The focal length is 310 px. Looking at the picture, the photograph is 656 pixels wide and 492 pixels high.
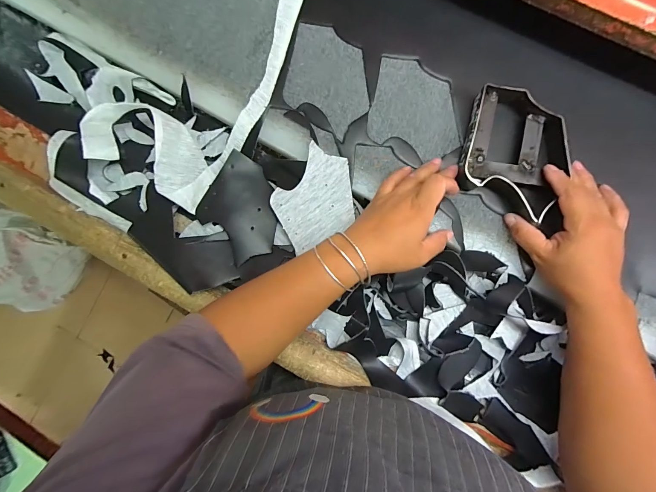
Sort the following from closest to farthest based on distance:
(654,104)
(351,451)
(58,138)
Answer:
(351,451), (654,104), (58,138)

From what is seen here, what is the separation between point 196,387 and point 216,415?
0.091 ft

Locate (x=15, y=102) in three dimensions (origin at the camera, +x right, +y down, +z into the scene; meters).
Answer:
(-0.453, -0.208, 0.455)

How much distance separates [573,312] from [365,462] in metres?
0.271

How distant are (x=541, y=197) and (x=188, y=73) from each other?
1.507ft

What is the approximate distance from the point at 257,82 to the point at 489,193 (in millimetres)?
320

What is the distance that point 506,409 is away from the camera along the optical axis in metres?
0.362

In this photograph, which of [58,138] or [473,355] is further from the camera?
[58,138]

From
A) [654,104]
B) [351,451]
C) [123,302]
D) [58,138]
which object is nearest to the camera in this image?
[351,451]

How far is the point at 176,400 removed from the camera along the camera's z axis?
0.776 feet

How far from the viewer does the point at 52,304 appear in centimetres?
135.1

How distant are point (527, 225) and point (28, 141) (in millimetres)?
671

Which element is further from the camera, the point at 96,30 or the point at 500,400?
the point at 96,30

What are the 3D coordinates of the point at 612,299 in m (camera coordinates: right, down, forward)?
(0.279, 0.053, 0.295)

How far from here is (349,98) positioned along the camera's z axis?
38.5cm

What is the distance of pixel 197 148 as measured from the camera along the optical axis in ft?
1.389

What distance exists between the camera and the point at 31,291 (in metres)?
1.273

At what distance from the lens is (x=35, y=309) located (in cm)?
131.6

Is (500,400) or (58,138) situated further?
(58,138)

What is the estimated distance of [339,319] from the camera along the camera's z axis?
38.9 centimetres

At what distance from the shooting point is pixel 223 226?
16.03 inches

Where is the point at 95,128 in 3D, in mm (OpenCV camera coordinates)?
(-296, -150, 399)

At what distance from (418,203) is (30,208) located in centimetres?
48.4
